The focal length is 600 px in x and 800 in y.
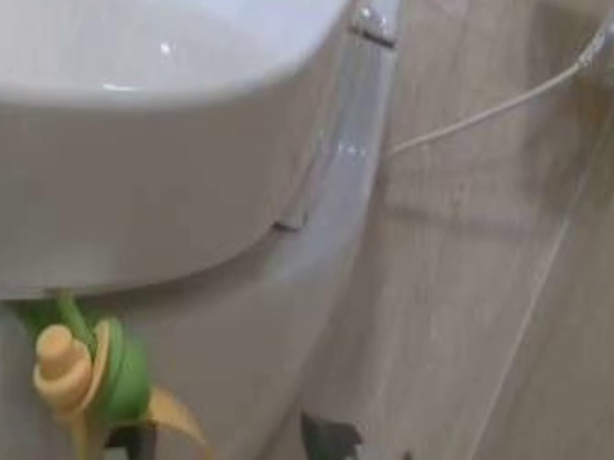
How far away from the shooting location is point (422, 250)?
780 millimetres

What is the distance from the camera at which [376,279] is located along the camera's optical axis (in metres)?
0.785

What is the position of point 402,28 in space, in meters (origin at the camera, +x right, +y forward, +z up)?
(0.112, 0.772, 0.185)

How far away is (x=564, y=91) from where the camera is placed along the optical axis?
0.761 metres

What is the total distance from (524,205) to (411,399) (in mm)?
223

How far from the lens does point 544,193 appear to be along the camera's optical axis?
76.9 centimetres

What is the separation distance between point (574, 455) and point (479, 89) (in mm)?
384

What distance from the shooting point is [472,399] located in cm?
77.6

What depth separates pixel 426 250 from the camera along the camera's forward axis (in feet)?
2.559

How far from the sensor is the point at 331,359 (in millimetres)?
789

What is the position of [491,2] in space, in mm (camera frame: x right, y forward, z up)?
(212, 761, 201)

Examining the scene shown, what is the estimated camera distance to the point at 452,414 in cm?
77.7

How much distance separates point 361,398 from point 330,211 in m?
0.326

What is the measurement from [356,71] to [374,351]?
312mm

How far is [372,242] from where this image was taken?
782mm

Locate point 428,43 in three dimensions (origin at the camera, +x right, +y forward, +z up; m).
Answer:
(0.143, 0.772, 0.170)
